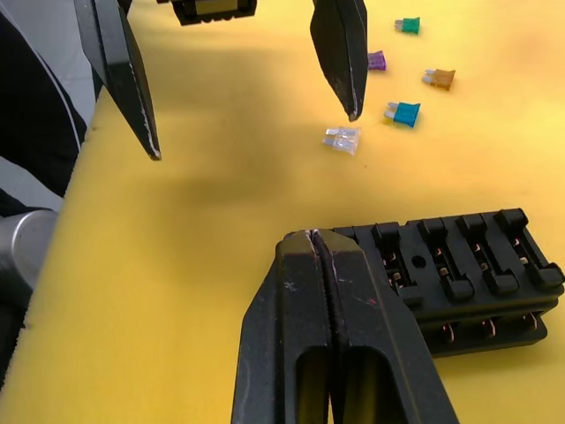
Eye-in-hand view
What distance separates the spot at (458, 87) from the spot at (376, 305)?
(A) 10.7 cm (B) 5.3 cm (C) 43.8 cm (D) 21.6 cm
D

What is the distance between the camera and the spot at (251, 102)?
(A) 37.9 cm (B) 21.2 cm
B

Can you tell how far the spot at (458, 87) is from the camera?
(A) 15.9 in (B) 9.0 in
B

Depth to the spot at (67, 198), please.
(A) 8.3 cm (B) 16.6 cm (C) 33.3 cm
B

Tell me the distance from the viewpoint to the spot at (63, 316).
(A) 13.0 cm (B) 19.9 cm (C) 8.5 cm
A

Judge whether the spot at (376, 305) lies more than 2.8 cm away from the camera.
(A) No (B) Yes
B

